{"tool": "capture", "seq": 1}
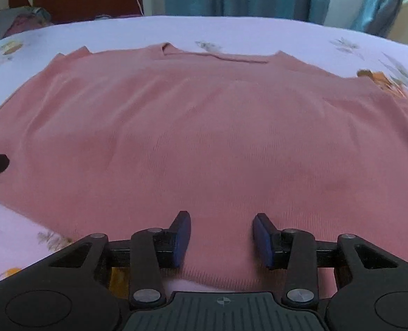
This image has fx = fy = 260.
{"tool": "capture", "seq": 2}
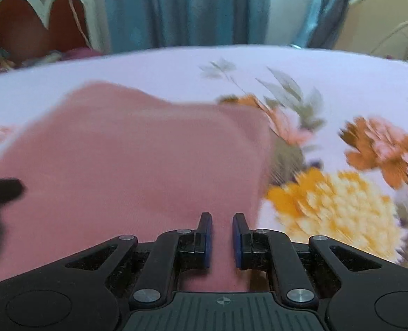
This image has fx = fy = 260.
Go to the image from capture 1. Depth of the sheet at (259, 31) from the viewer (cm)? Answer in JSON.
{"value_cm": 40}
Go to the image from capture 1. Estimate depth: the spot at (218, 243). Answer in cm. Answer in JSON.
{"value_cm": 15}
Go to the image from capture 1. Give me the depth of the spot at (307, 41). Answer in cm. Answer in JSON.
{"value_cm": 37}
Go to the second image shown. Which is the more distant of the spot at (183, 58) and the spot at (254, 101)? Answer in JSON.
{"value": "spot at (183, 58)"}
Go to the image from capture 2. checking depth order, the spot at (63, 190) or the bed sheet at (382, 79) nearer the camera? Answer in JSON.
{"value": "spot at (63, 190)"}
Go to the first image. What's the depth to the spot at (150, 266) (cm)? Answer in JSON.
{"value_cm": 7}
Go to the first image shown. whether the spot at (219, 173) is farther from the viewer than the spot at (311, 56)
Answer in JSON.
{"value": false}
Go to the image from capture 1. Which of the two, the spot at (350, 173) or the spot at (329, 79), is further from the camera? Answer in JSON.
{"value": "spot at (329, 79)"}
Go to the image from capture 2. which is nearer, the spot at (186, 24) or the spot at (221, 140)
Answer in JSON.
{"value": "spot at (221, 140)"}
